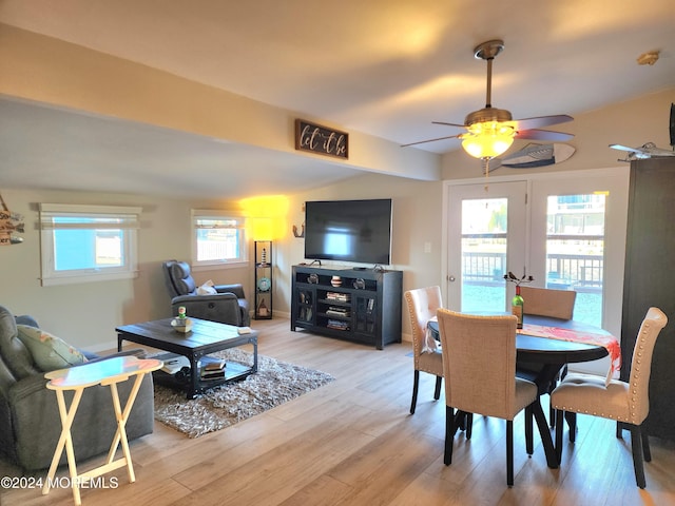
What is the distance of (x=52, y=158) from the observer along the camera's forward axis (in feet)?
12.3

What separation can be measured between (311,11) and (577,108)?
313 cm

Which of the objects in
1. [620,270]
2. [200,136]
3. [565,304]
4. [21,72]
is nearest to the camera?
[21,72]

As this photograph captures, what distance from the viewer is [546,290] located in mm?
3607

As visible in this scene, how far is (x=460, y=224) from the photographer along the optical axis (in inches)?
203

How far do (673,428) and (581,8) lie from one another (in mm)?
2669

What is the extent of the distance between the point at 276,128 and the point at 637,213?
104 inches

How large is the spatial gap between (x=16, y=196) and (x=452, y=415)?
4624 mm

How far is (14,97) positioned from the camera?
2066mm

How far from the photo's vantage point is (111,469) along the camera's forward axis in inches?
98.0

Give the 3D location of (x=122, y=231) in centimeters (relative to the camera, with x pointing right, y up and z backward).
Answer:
(-265, 27, -538)

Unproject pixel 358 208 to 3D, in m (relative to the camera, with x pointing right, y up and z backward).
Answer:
(0.27, 0.59, -5.73)

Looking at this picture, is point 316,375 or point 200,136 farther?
point 316,375

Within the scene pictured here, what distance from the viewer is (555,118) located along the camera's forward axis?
2.34m

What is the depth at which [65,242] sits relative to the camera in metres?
4.90

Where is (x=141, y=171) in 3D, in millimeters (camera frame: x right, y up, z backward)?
(-2000, 835, -4445)

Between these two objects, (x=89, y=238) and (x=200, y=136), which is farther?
(x=89, y=238)

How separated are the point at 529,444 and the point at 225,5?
3.03 m

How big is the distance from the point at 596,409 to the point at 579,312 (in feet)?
6.90

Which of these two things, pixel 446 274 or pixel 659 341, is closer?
pixel 659 341

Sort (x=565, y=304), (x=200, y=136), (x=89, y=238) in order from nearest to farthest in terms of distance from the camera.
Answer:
(x=200, y=136), (x=565, y=304), (x=89, y=238)

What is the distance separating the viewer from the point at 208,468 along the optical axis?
8.60 ft

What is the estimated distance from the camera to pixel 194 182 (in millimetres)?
5168
